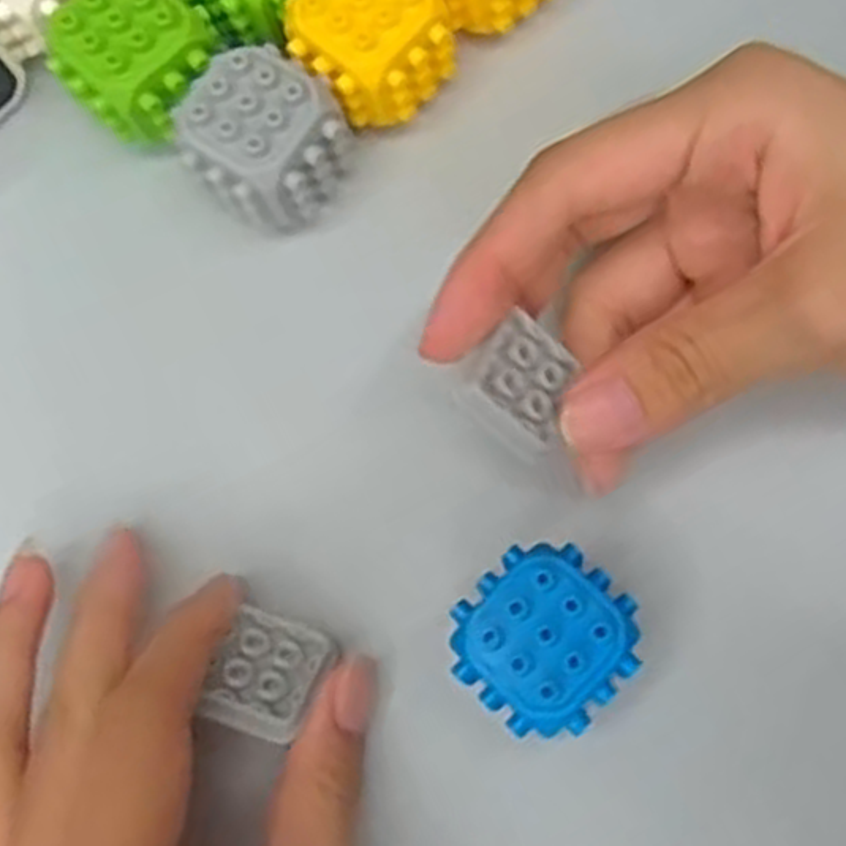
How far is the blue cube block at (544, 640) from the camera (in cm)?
26.3
